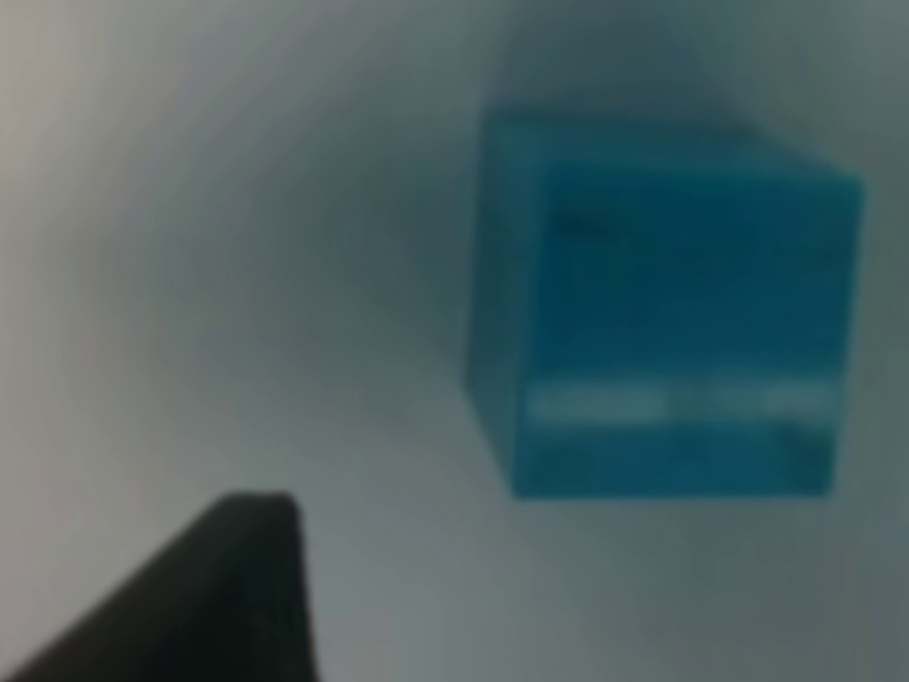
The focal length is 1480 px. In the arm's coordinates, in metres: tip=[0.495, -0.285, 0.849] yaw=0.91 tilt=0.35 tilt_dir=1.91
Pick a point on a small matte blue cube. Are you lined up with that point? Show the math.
Small matte blue cube: at (664, 264)
Spot straight below the gripper: (571, 398)
Error right in the picture ≈ 0.011 m
Error up in the picture ≈ 0.015 m
Picture right, in the arm's axes = (cos(yaw), sin(yaw)) = (cos(0.91), sin(0.91)) = (0.614, 0.790)
Picture up, in the arm's axes = (-sin(yaw), cos(yaw)) = (-0.790, 0.614)
Move = error right × picture right + error up × picture up = 0.011 × (0.614, 0.790) + 0.015 × (-0.790, 0.614) = (-0.005, 0.018) m
Goal = tip + move = (0.495, -0.285) + (-0.005, 0.018) = (0.490, -0.267) m
Distance to move = √((-0.005)² + 0.018²) = 0.019 m
Lined up (within 0.02 m)? 0.019 < 0.02, so yes
